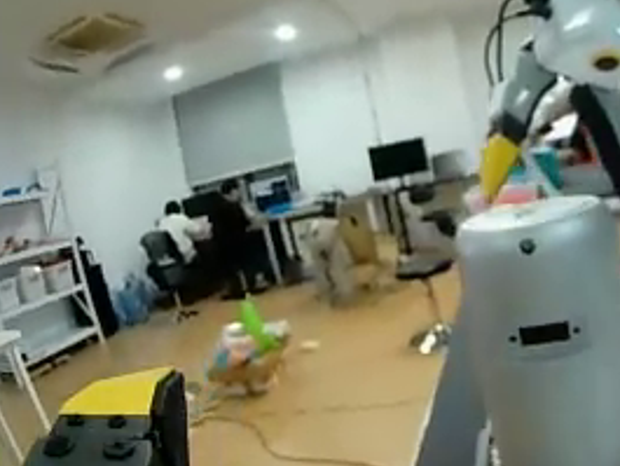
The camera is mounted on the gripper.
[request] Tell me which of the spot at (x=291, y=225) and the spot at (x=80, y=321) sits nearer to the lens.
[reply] the spot at (x=80, y=321)
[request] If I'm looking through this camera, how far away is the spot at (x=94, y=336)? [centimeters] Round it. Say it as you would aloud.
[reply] four hundred fifty-eight centimetres
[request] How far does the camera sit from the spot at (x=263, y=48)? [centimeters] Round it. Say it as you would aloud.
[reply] four hundred seventy-six centimetres
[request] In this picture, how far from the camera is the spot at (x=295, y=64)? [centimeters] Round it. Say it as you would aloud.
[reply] five hundred two centimetres
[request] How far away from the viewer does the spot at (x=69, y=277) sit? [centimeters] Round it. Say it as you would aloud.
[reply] four hundred thirty-seven centimetres
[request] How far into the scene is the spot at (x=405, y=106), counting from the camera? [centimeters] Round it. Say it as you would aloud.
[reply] four hundred seventy-one centimetres
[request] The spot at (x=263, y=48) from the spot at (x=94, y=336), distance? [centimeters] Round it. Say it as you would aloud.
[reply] three hundred thirty centimetres
